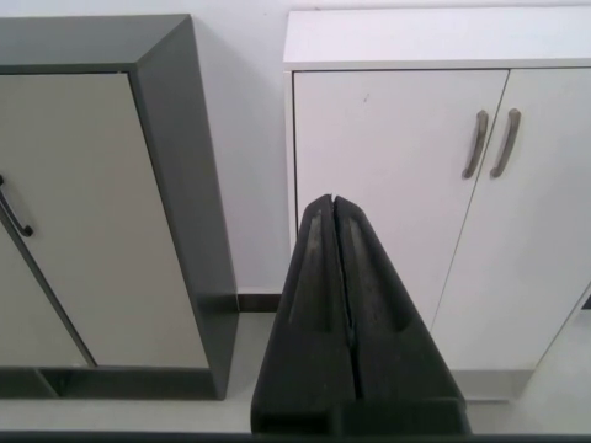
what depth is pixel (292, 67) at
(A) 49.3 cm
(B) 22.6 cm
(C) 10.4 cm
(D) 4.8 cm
(A)
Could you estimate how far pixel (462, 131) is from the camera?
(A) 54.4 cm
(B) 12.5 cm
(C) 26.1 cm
(A)
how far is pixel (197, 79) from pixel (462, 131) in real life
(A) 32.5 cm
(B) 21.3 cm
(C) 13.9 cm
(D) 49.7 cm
(D)
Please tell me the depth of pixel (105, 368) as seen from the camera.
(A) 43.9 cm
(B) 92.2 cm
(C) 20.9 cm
(B)
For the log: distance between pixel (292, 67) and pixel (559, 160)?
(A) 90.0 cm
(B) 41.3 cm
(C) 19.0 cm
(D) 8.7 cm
(B)
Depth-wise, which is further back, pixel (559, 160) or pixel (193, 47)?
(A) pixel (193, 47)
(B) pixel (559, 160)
(A)
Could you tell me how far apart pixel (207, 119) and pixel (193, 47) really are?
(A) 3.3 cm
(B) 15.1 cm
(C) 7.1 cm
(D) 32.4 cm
(B)
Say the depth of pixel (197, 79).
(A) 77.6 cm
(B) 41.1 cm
(A)
